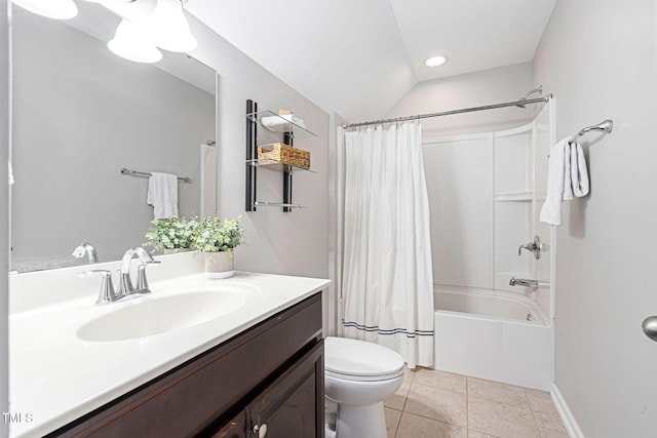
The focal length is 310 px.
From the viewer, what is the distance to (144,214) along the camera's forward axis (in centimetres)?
112

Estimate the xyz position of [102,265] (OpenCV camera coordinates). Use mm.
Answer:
(-706, 144, 978)

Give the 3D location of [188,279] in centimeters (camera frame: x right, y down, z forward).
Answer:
(-55, 24, 122)

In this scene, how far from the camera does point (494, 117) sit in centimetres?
283

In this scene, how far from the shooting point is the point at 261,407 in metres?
0.80

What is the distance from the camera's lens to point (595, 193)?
1.35m

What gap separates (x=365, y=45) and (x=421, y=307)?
1833 millimetres

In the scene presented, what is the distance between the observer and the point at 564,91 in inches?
70.5

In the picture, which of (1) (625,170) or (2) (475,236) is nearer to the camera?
(1) (625,170)

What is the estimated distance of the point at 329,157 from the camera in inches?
97.0

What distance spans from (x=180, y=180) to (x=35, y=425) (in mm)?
963

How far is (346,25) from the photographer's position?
5.96 feet

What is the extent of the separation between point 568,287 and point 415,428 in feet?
3.64

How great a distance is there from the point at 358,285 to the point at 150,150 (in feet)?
5.67

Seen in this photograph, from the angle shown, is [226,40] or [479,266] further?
[479,266]

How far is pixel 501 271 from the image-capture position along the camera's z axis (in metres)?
2.76

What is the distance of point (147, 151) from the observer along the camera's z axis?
113cm

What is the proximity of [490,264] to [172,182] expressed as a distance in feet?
8.69

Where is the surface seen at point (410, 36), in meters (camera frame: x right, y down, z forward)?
(0.60, -1.35, 2.31)

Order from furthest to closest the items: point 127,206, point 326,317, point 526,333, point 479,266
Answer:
point 479,266 > point 326,317 > point 526,333 > point 127,206

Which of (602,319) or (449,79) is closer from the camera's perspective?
(602,319)

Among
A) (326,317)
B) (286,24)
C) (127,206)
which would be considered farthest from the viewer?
(326,317)

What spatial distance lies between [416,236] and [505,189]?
1.12 metres
